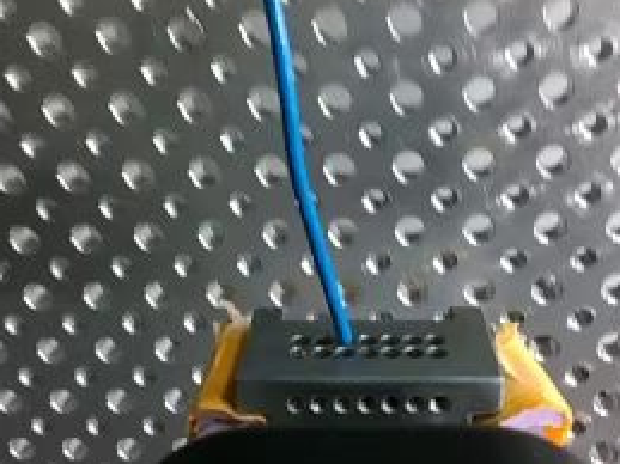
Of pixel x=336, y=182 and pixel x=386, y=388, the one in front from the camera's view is pixel x=386, y=388.
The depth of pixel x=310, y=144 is 20.6 cm.
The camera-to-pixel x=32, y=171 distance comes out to 22.2 cm.
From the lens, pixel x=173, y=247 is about 22.5 cm away.
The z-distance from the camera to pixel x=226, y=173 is 21.3 cm.
